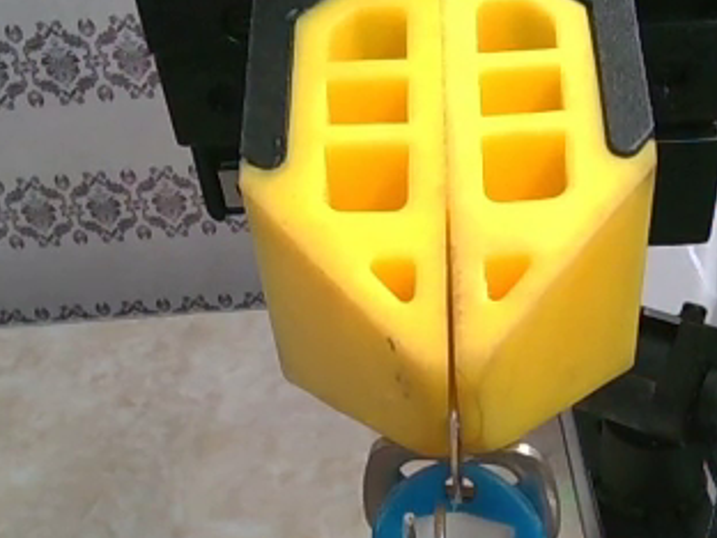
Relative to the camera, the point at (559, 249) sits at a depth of 9.9 centimeters.
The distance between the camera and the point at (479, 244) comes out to 10.1 centimeters.
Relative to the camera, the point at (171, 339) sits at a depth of 76.9 centimeters.
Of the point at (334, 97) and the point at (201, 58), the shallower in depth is the point at (334, 97).
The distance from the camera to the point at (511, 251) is 10.0 centimeters.
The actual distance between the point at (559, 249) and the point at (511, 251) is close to 0.5 centimeters.
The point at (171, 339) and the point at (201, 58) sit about 63.1 centimeters from each other.
